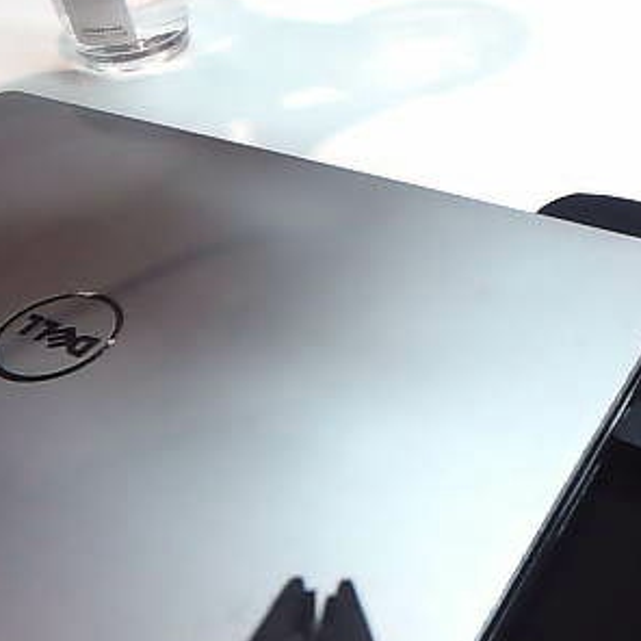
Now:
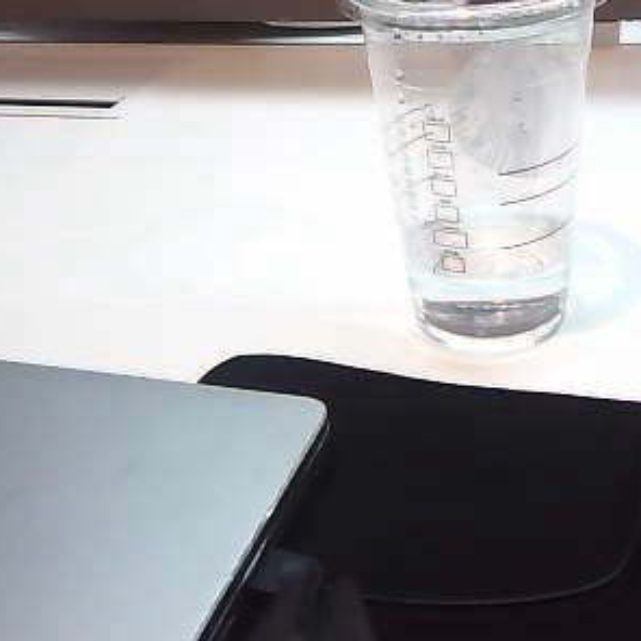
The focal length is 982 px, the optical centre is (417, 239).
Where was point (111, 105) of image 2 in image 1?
out of view
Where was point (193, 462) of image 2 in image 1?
[548, 298]
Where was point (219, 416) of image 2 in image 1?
[575, 254]
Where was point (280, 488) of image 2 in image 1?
out of view
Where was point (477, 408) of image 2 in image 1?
out of view
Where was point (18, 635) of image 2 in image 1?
[379, 445]
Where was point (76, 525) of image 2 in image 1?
[430, 344]
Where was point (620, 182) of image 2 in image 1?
out of view
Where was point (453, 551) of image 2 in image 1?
out of view
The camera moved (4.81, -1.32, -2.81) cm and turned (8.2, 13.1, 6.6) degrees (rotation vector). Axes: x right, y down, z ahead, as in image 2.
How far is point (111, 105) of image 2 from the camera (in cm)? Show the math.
Match in image 1: out of view, so can't triangulate
Depth by eye: about 68.9 cm
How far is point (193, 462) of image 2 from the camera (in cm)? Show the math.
Match in image 1: (548, 298)
Lens distortion: small
With the camera's turn undone = (548, 298) rotated by (-8.2, -13.1, -6.6) degrees = (337, 438)
Shift in x = 337 - 193 = 144 px
Pixels from centre = 337 - 417 = -80 px
Depth = (focal length * move right - pixels from centre * move ahead) / shift = (982 * 4.81 - (-80) * (-2.81)) / 144 = (4723.42 - 224.8) / 144 = 4498.62 / 144 = 31.2 cm
